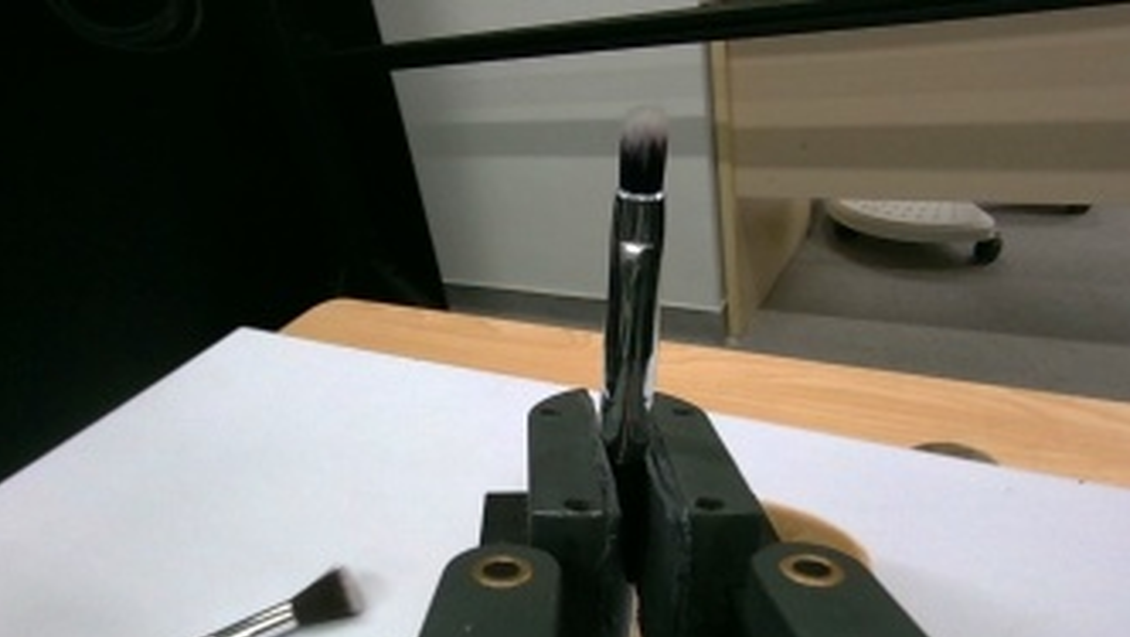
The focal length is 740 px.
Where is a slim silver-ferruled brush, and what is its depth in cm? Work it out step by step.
Location: (631, 332)
Edge pixels: (622, 465), (647, 111)
Span in the image = √((647 - 622)² + (465 - 111)²) = 355 px
Real span ≈ 4.3 cm
Distance from the camera = focal length × real span / span in the image = 740 × 4.3 / 355 = 9.0 cm
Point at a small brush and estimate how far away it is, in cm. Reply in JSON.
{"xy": [328, 601], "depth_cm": 33.7}
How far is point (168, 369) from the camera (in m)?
1.381
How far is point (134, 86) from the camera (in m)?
1.257
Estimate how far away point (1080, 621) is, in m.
0.276
